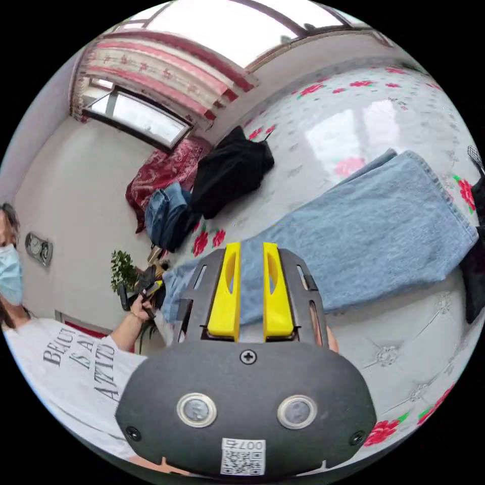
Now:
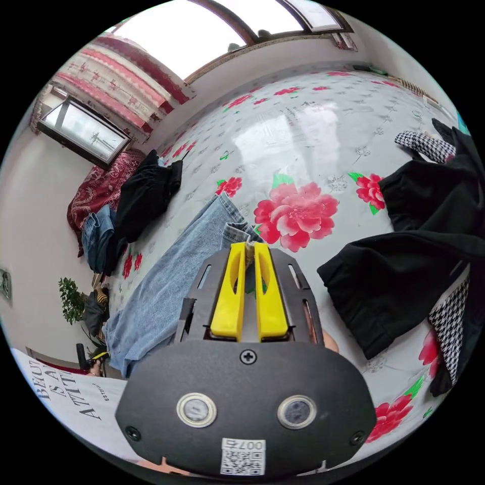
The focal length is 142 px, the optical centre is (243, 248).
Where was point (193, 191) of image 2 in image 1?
[298, 168]
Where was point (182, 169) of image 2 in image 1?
[270, 148]
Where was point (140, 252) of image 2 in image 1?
[221, 229]
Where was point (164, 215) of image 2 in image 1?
[257, 192]
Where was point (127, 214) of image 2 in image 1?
[212, 186]
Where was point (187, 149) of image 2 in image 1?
[266, 132]
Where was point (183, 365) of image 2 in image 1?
on the gripper
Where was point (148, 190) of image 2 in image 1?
[243, 161]
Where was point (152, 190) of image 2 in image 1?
[248, 162]
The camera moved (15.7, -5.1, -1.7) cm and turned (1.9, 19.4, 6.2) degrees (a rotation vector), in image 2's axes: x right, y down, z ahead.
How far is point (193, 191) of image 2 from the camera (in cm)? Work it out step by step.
Match in image 1: (298, 168)
Lens distortion: too large to triangulate
Depth ≈ 39.8 cm
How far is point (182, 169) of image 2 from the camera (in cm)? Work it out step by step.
Match in image 1: (270, 148)
Lens distortion: too large to triangulate
Depth ≈ 53.1 cm
